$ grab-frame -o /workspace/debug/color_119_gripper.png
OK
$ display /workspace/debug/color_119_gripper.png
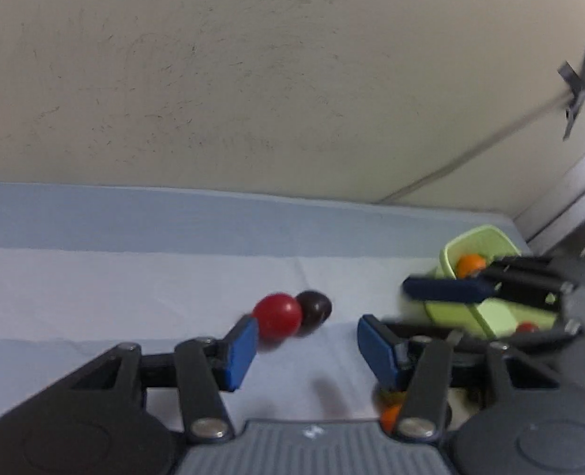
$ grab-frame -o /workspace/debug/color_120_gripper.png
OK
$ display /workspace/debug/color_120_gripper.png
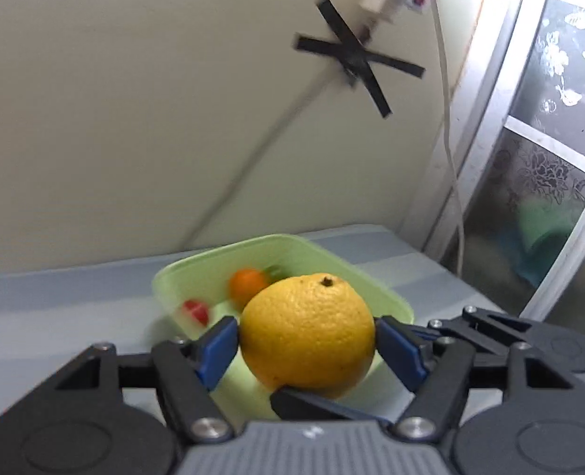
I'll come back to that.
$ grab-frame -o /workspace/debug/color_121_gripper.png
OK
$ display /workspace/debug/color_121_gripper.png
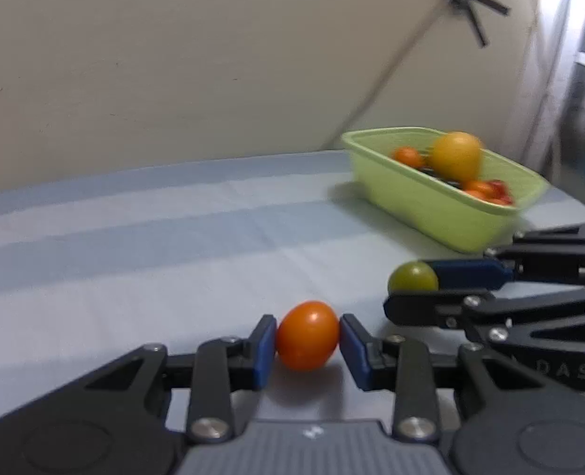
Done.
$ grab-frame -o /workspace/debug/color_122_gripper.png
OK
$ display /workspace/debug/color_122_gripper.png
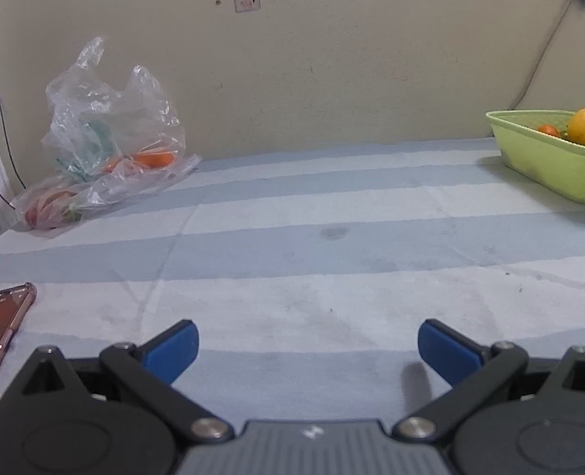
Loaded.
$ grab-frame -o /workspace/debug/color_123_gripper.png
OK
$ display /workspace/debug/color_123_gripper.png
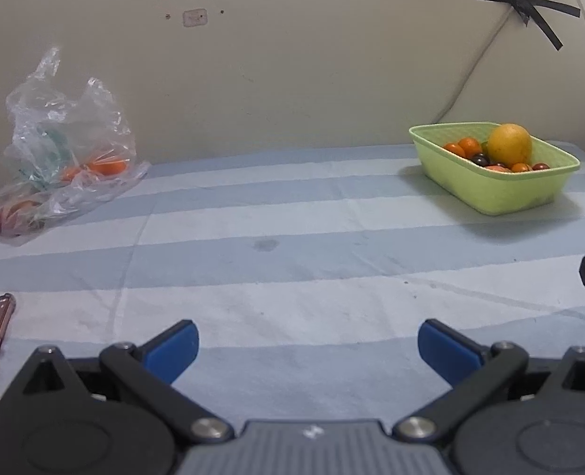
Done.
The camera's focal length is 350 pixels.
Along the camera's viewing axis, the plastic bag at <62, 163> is 42.8 cm out.
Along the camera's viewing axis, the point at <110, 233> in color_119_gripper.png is 22.1 cm out.
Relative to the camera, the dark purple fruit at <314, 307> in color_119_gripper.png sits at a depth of 23.2 cm.
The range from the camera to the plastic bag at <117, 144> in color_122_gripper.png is 43.5 cm.
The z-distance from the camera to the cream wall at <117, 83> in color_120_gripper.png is 26.4 cm.
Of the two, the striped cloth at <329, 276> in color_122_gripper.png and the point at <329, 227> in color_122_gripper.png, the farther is the point at <329, 227> in color_122_gripper.png.
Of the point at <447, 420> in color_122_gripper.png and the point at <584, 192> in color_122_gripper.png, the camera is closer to the point at <447, 420> in color_122_gripper.png.
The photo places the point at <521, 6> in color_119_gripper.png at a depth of 19.7 cm.
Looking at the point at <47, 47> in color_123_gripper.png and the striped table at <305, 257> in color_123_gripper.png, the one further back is the point at <47, 47> in color_123_gripper.png.
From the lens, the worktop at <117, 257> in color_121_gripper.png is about 21.5 cm away.
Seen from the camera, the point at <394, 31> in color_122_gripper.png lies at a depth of 38.8 cm.
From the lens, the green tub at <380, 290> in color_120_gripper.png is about 31.6 cm away.
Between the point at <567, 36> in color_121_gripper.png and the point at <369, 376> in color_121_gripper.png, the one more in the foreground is the point at <369, 376> in color_121_gripper.png.
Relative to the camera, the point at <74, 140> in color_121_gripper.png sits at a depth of 29.6 cm.
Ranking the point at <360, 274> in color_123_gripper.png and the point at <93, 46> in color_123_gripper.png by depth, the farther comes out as the point at <93, 46> in color_123_gripper.png.
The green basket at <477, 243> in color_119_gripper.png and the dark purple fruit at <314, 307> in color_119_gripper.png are 23.1 cm apart.
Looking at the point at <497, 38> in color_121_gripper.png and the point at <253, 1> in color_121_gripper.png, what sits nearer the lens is the point at <253, 1> in color_121_gripper.png.
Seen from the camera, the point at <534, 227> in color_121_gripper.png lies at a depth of 31.8 cm.
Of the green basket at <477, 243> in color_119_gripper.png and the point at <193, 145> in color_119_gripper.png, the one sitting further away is the green basket at <477, 243> in color_119_gripper.png.
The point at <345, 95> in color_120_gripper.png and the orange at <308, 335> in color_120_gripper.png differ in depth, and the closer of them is the orange at <308, 335> in color_120_gripper.png.
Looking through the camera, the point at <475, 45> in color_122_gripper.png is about 37.9 cm away.
